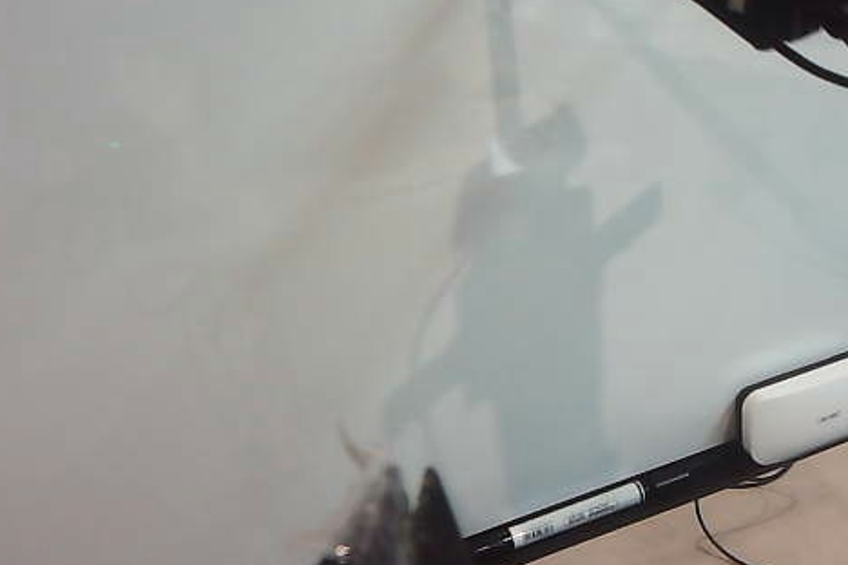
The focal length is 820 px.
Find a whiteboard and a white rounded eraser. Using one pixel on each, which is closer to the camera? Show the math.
Whiteboard: pixel (165, 95), depth ≈ 43.4 cm
White rounded eraser: pixel (814, 408), depth ≈ 64.5 cm
Depths: 43.4 < 64.5
Closer: whiteboard
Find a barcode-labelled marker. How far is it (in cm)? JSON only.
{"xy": [578, 517], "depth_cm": 60.4}
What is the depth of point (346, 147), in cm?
47.8
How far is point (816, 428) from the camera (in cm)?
64.8
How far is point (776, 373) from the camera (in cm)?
65.9
